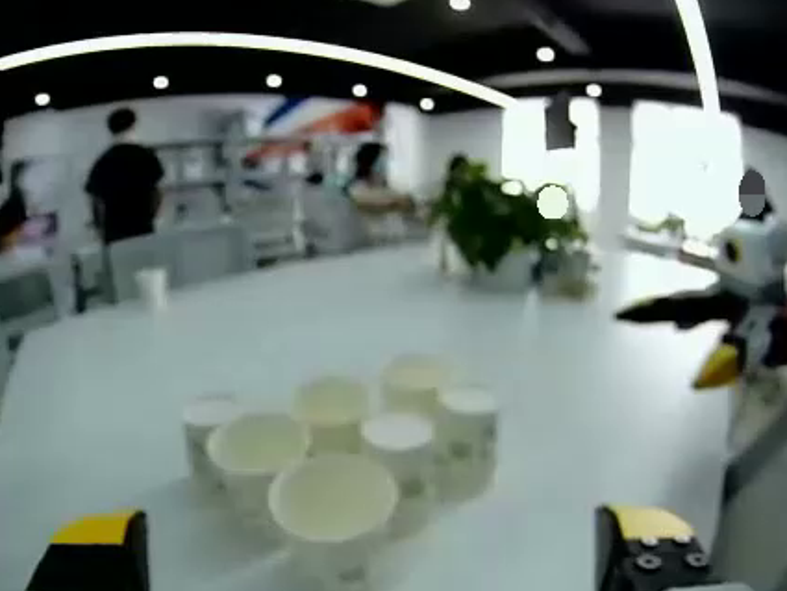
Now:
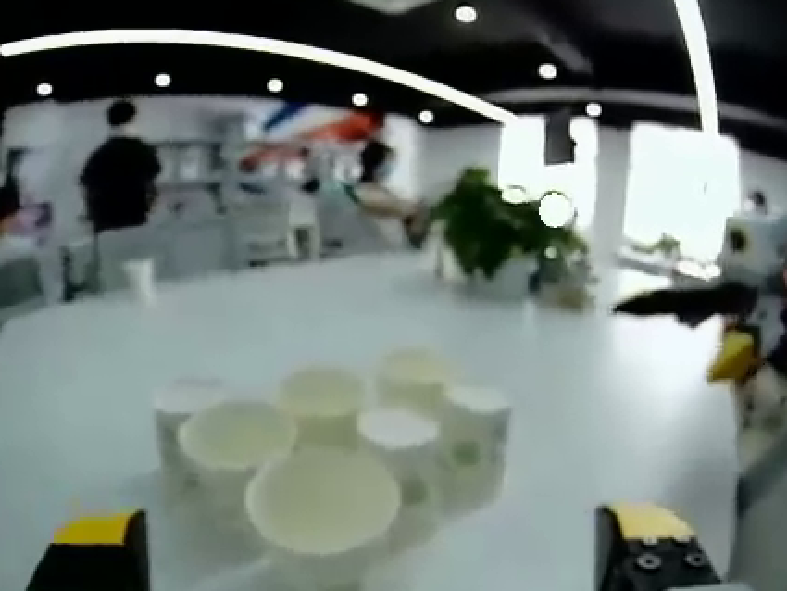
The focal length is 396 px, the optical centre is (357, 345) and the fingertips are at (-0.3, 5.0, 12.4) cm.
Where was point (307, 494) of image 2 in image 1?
[319, 494]
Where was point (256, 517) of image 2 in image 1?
[278, 516]
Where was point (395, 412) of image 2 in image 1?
[395, 417]
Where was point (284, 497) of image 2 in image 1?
[300, 497]
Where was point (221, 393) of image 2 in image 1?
[242, 405]
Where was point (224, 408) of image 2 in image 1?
[247, 420]
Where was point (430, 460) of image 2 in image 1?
[426, 459]
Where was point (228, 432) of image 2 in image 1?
[251, 441]
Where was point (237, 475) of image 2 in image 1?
[260, 479]
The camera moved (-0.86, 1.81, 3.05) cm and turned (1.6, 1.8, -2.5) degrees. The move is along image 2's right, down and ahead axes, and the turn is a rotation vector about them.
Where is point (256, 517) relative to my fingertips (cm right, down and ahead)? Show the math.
In image 1: (278, 516)
Lens distortion: large, but it mostly cancels out here
Without the rotation = (278, 516) rotated by (-1.6, -1.8, 2.5) degrees = (256, 527)
Shift in y = 527 − 517 = 10 px
Pixels from centre = 527 − 345 = 182 px
Depth = (focal length × move down − pixels from centre × move ahead) ÷ shift = (396 × 1.81 − 182 × 3.05) ÷ 10 = (716.76 − 555.1) ÷ 10 = 161.66 ÷ 10 = 16.2 cm
Right of the camera ≈ -4.6 cm
Down from the camera ≈ 7.8 cm
Offset = (right, down, depth) − fingertips = (-4.6, 7.8, 16.2) − (-0.3, 5.0, 12.4) = (-4.3, 2.8, 3.8) cm
Would closing now pinch that exact spot? no
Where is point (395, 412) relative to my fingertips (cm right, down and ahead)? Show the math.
In image 1: (395, 417)
Lens distortion: small
Without the rotation = (395, 417) rotated by (-1.6, -1.8, 2.5) degrees = (379, 430)
Shift in y = 430 − 412 = 18 px
Pixels from centre = 430 − 345 = 85 px
Depth = (focal length × move down − pixels from centre × move ahead) ÷ shift = (396 × 1.81 − 85 × 3.05) ÷ 18 = (716.76 − 259.25) ÷ 18 = 457.51 ÷ 18 = 25.4 cm
Right of the camera = (x − centre x) × depth ÷ focal length = (395 − 357) × 25.4 ÷ 396 = 2.4 cm
Down from the camera = (y − centre y) × depth ÷ focal length = (412 − 345) × 25.4 ÷ 396 = 4.3 cm
Offset = (right, down, depth) − fingertips = (2.4, 4.3, 25.4) − (-0.3, 5.0, 12.4) = (2.7, -0.7, 13.0) cm
Would closing now pinch that exact spot? no
